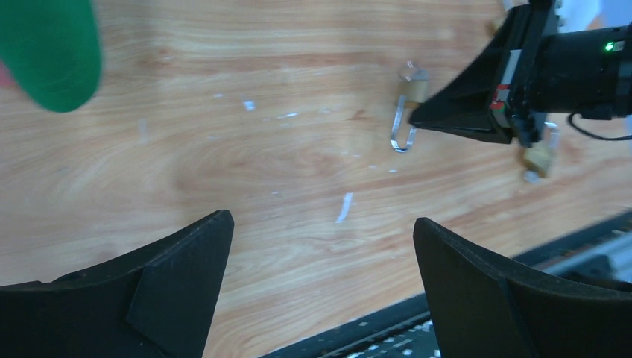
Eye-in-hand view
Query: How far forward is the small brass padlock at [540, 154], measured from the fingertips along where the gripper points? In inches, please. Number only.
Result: 9.0
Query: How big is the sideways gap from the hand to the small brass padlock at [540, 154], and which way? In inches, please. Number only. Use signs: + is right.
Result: +11.5
